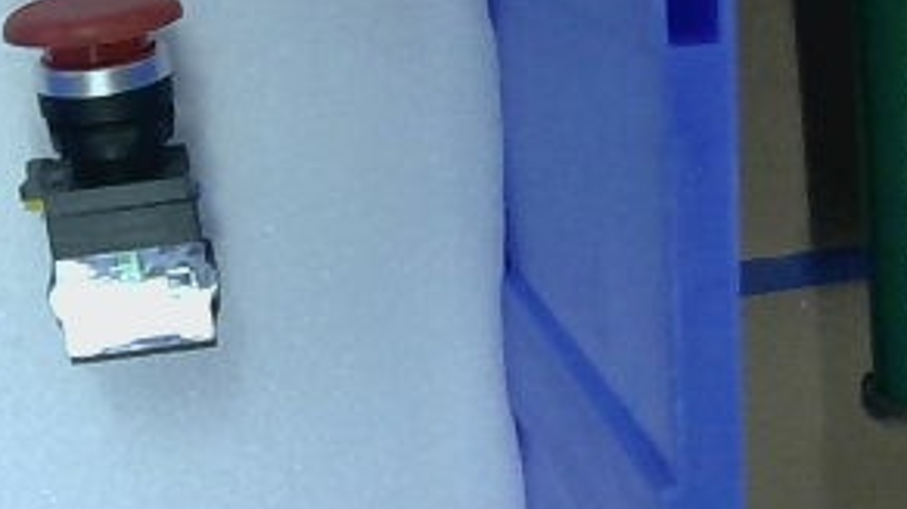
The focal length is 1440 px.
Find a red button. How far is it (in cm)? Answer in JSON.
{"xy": [100, 26], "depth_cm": 29.6}
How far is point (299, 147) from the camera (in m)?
0.322
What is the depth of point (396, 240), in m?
0.329
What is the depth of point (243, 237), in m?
0.325
